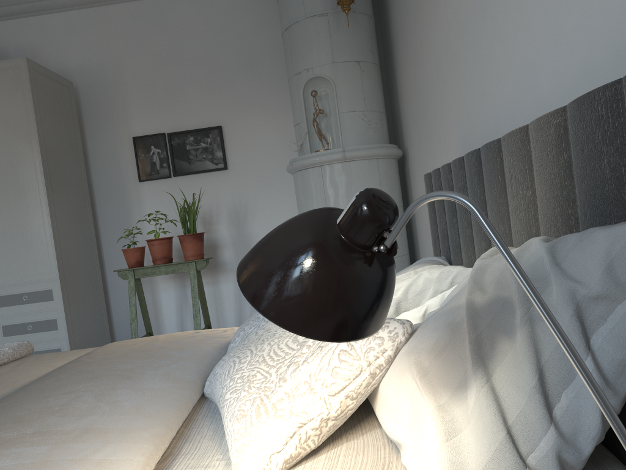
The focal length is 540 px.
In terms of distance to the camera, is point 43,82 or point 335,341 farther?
point 43,82

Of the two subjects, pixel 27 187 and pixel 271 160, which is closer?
pixel 27 187

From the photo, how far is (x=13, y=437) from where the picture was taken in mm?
993

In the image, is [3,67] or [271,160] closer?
[3,67]

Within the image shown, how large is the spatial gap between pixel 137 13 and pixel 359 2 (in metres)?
1.77

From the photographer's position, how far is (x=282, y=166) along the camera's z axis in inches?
162

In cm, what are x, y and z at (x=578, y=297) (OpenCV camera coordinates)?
(33, 6, 67)

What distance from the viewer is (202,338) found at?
1750 millimetres

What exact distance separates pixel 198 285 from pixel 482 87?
2514 mm

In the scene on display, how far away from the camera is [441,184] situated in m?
1.90

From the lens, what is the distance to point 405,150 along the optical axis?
11.9 ft

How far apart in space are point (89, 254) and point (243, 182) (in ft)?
4.03

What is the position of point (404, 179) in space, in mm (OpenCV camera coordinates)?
(651, -470, 3862)

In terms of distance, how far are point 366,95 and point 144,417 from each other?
2.75 m

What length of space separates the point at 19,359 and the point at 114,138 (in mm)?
2429

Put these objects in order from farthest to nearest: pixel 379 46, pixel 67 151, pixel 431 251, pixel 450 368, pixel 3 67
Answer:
pixel 379 46 → pixel 67 151 → pixel 3 67 → pixel 431 251 → pixel 450 368

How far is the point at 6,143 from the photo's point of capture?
3415mm

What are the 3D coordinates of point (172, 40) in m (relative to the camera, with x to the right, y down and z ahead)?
(-1.06, -1.54, 4.09)

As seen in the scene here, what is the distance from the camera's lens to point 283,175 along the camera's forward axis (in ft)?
13.5

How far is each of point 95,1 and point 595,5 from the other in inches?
155

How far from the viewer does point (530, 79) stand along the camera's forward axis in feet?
4.62

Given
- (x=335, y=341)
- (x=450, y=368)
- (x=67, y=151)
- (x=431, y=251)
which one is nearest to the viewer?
(x=335, y=341)

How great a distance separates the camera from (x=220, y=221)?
414 cm
